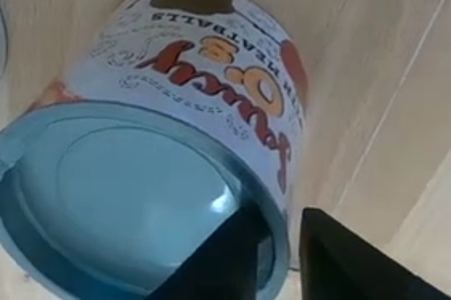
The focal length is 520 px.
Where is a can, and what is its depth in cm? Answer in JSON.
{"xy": [101, 141], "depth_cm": 11.5}
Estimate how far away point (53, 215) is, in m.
0.12
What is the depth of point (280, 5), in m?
0.13
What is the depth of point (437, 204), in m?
0.21
